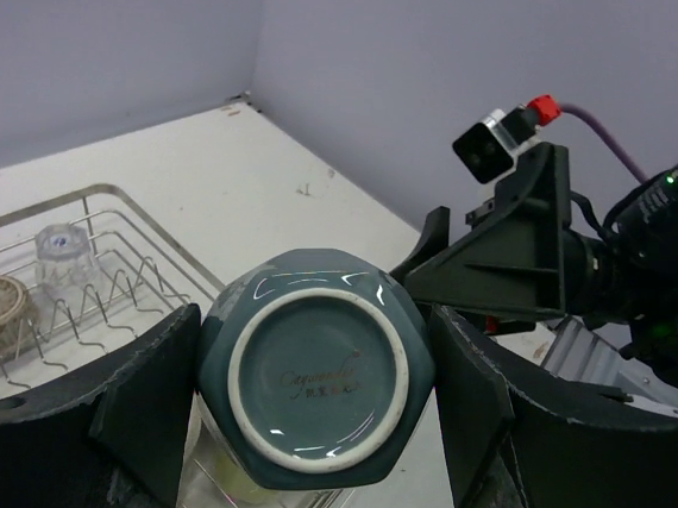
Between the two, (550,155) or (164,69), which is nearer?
(550,155)

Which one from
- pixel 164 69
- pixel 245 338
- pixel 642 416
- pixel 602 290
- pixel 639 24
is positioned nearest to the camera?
pixel 642 416

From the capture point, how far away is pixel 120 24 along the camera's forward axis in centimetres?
66.6

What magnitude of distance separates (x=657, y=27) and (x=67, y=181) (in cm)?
76.3

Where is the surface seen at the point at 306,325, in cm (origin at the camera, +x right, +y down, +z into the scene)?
(-0.9, 1.9, 12.3)

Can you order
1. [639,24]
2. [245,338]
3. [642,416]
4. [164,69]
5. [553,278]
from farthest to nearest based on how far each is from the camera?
[164,69] → [639,24] → [553,278] → [245,338] → [642,416]

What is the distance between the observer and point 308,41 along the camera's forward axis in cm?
82.4

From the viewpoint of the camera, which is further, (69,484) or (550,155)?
(550,155)

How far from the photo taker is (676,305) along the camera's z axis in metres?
0.304

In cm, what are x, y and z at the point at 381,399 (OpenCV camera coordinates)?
(1.1, 3.8, 12.0)

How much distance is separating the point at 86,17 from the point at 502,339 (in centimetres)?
72.3

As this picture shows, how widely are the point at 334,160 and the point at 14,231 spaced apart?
0.533 meters

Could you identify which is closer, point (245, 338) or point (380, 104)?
point (245, 338)

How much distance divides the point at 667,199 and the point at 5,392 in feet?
1.833

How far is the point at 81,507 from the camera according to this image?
7.3 cm

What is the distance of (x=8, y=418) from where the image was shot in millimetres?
66

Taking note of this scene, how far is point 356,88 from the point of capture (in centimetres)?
80.3

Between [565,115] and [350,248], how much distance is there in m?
0.347

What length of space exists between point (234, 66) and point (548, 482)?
933 mm

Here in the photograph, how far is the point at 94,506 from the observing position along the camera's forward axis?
0.077 metres

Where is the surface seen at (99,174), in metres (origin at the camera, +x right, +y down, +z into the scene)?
(-0.344, -0.114, 0.667)

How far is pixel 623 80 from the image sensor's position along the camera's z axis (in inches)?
22.14

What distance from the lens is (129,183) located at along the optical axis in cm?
67.0
